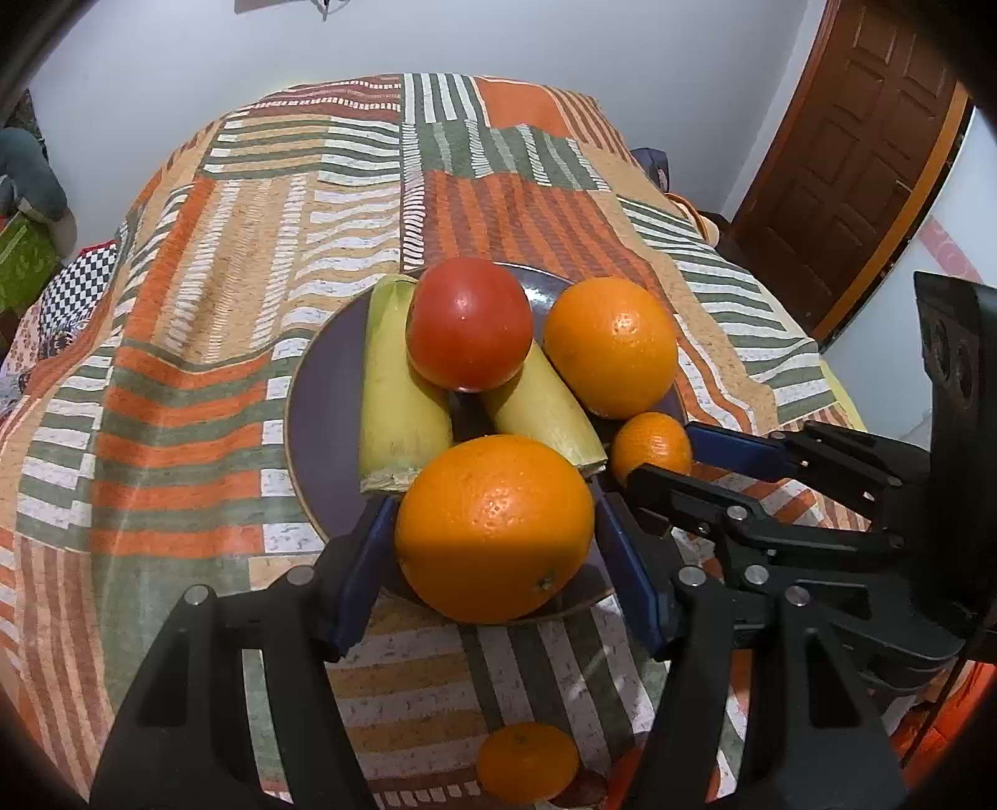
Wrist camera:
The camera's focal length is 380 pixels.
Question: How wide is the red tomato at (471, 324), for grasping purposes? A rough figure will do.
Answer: 5cm.

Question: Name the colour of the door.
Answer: Dark brown

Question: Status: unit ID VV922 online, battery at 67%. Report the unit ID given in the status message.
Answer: The unit ID is VV922.

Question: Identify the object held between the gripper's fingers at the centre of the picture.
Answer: An orange

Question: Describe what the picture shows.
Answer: A gripper holds a piece of round citrus fruit over a plate of produce on a bed with a striped patchwork cover, with a second gripper reaching in from the right.

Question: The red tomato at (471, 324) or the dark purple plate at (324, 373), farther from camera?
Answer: The dark purple plate.

